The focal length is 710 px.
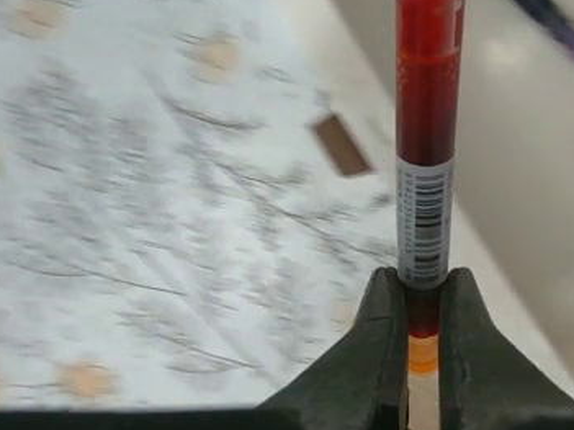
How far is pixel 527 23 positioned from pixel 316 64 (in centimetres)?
10.7

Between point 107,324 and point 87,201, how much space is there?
4.7 centimetres

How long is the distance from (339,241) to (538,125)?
8.7 centimetres

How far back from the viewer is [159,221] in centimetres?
27.4

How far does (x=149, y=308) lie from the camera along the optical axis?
281 millimetres

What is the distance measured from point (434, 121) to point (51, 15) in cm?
19.9

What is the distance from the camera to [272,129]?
0.866ft

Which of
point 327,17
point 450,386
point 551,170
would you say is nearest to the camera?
point 450,386

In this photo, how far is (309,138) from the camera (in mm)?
263

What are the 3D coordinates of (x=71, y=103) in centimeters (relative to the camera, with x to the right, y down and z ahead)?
(-7.4, -4.0, 26.8)

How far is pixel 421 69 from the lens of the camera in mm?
96

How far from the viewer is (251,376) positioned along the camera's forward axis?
11.15 inches

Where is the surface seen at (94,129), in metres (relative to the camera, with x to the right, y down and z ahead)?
(-0.067, -0.031, 0.270)

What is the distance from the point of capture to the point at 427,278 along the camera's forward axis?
12.4cm

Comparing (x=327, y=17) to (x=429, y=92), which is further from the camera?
(x=327, y=17)

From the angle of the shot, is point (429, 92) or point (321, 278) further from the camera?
point (321, 278)

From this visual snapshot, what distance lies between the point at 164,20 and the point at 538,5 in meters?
0.132

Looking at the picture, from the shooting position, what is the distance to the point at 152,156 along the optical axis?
27.0 cm

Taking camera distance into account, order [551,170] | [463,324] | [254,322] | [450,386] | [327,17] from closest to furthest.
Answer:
[450,386] < [463,324] < [327,17] < [551,170] < [254,322]

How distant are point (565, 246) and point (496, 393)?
0.663 ft

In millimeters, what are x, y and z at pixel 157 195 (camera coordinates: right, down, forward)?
(-45, -7, 272)

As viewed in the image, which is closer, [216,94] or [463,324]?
[463,324]

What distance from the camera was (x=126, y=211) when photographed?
0.275 metres
